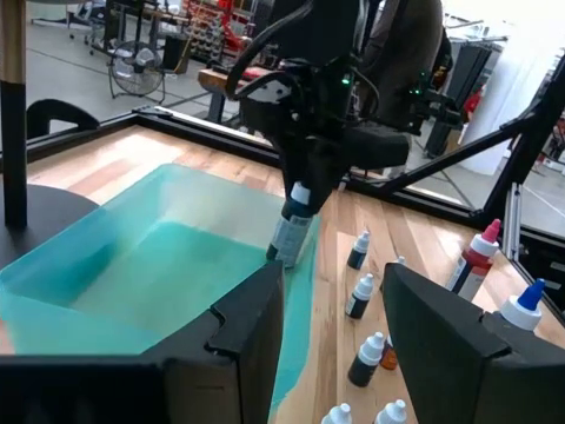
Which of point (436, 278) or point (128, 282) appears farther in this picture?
point (436, 278)

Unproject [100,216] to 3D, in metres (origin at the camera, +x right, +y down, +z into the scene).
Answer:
(-0.155, 0.004, 0.336)

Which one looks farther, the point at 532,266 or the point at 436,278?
the point at 532,266

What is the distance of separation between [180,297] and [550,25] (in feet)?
13.280

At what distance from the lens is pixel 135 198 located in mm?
393

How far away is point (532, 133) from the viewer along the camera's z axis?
26.49 inches

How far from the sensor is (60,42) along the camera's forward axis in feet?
12.758

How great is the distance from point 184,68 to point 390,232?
326.3 centimetres

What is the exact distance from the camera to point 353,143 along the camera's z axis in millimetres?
335

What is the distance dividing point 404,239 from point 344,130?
1.099 ft

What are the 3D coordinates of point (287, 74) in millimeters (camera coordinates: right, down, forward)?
(5, -115, 322)

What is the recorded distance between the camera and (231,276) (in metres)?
0.398

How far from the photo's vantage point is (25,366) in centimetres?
3.6

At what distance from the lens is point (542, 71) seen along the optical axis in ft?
10.574

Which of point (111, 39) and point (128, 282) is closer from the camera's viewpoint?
point (128, 282)

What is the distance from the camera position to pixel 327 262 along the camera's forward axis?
490 mm

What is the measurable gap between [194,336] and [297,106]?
0.291m

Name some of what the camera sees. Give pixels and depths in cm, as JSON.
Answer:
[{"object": "small dark food coloring bottle", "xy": [288, 230], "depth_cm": 41.0}]
